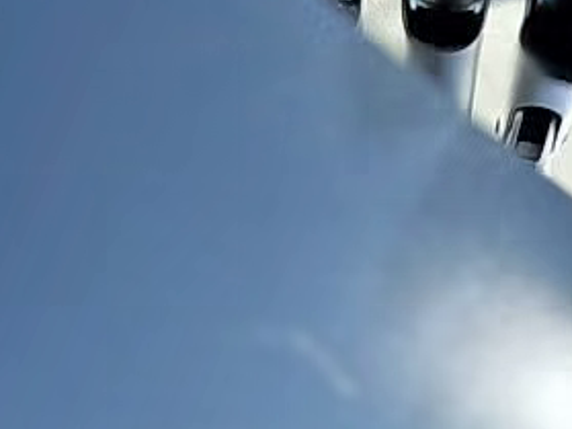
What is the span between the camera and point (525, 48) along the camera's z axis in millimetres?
81

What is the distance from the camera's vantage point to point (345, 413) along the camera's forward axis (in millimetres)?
69

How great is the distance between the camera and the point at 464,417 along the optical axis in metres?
0.081

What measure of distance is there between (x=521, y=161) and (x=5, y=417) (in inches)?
2.48

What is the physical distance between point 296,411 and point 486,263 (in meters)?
0.030

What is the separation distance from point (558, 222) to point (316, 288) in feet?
0.134

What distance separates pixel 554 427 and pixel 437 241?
4.5 cm

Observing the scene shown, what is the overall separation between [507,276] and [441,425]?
0.022 m

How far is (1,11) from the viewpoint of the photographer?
0.165 feet

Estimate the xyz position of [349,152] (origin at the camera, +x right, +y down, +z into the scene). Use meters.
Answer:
(0.006, -0.006, 0.061)

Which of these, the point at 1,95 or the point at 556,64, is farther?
the point at 556,64

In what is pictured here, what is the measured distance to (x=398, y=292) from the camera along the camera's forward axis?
70 mm

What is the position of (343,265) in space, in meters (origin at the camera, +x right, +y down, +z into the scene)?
(0.006, 0.005, 0.064)

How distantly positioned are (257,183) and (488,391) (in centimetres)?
4.8

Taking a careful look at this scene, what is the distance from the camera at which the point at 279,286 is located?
61 millimetres

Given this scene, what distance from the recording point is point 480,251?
76 mm

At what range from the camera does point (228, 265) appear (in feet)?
0.193

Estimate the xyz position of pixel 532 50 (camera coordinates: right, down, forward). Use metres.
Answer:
(0.030, -0.020, 0.078)

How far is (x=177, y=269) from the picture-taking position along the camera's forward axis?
0.187 feet
